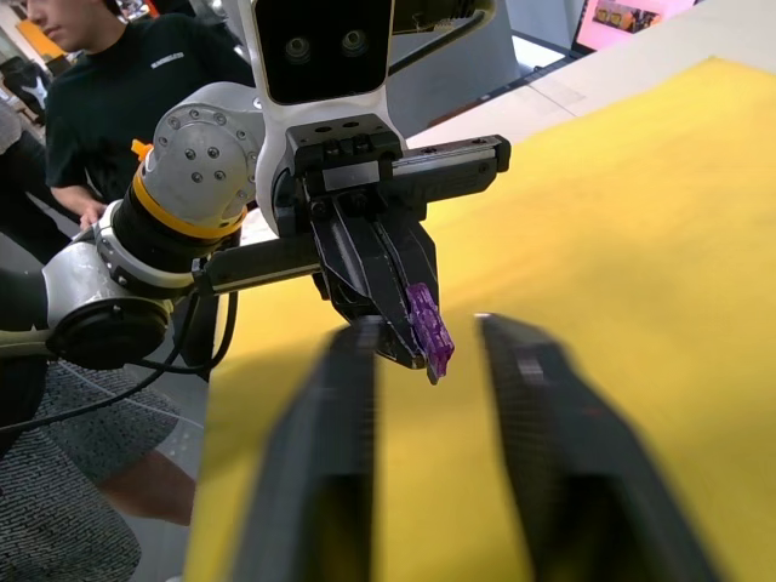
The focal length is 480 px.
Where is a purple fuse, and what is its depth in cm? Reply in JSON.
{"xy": [434, 340], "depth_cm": 10.6}
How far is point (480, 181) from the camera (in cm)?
18.0
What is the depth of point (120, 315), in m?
0.28
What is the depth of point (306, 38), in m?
0.14
